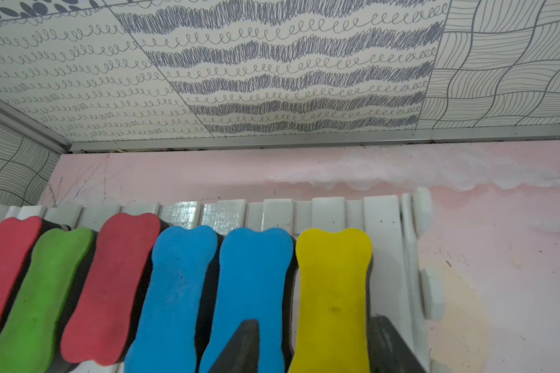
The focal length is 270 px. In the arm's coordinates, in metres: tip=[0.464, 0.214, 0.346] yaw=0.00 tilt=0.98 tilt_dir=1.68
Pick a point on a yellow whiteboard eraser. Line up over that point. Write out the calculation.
Yellow whiteboard eraser: pixel (332, 275)
Going straight down, the gripper lands at: (319, 333)
Gap right in the image ≈ 0.006 m
Gap up in the image ≈ 0.021 m
Image right, in the arm's axes = (cos(yaw), sin(yaw)) = (cos(0.00), sin(0.00)) = (1.000, 0.000)
Image up, in the arm's axes = (-sin(yaw), cos(yaw)) = (0.000, 1.000)
Move = gap right * image right + gap up * image up = 0.006 * (1.000, 0.000) + 0.021 * (0.000, 1.000) = (0.006, 0.021) m
Goal = tip + move = (0.464, 0.214) + (0.006, 0.021) = (0.470, 0.235) m
Length of the move = sqrt(0.006^2 + 0.021^2) = 0.022 m
Lined up already (within 0.02 m)? 0.022 >= 0.02, so no
